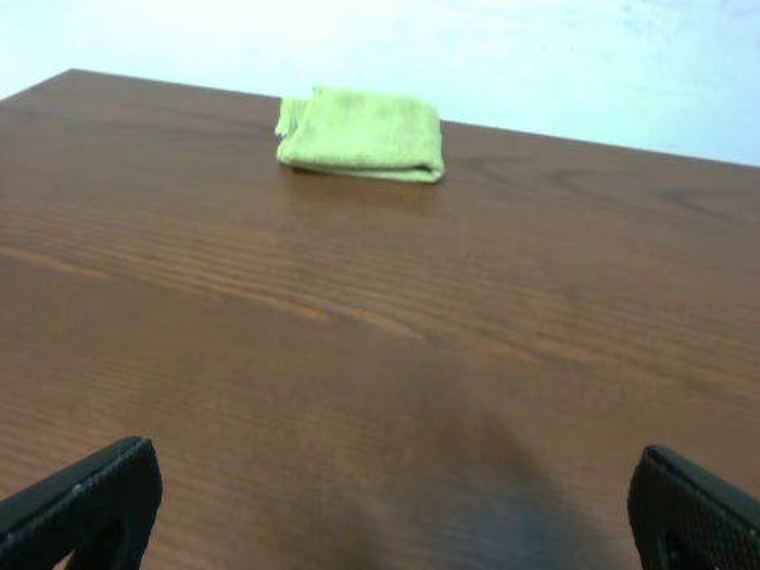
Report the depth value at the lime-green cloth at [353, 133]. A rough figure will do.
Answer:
~472 millimetres.
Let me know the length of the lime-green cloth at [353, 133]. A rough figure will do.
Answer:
~155 millimetres.
